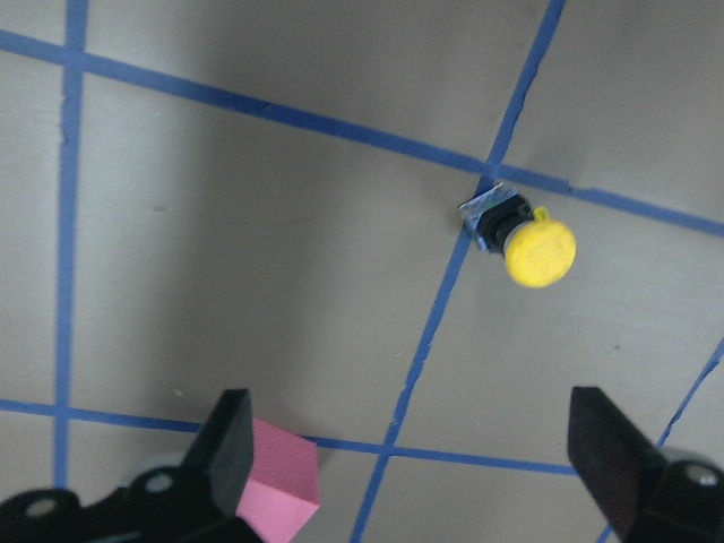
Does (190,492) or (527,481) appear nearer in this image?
(190,492)

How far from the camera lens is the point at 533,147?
343mm

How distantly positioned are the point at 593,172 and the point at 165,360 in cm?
32.4

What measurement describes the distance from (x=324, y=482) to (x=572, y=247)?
28.4 cm

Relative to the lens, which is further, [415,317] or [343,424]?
[343,424]

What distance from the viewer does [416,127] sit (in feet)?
1.08

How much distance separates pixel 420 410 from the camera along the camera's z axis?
0.42 m

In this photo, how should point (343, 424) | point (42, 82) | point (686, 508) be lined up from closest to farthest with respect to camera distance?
1. point (686, 508)
2. point (42, 82)
3. point (343, 424)

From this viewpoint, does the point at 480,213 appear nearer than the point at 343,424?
Yes

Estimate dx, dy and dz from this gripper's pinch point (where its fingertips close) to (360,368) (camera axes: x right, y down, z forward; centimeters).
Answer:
(-2.0, 3.6, 24.0)

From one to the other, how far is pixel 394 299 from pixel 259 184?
123 millimetres

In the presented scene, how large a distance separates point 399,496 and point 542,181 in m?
0.29

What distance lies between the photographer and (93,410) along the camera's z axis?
0.39 metres

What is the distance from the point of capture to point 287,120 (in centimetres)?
31.9

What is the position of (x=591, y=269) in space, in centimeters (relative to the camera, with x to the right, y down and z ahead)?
(16.0, 0.0, 38.6)

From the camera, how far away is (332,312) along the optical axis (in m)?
0.38

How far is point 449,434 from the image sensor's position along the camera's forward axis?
0.43m

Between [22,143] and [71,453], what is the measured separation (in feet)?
0.77

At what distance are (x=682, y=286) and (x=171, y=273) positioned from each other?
372 mm

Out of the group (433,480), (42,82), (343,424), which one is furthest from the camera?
(433,480)

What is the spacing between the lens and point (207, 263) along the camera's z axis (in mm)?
351

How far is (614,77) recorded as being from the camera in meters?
0.33

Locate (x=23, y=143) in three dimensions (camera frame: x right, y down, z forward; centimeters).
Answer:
(-20.3, -7.4, 30.8)

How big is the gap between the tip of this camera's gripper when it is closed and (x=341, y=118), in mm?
211

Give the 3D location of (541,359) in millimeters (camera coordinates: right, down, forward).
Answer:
(133, 70, 414)

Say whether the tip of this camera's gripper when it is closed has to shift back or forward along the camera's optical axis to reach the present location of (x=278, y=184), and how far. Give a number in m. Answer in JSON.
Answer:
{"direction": "forward", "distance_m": 0.176}

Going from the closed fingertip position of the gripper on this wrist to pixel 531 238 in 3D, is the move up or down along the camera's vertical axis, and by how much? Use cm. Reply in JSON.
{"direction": "up", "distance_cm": 5.6}
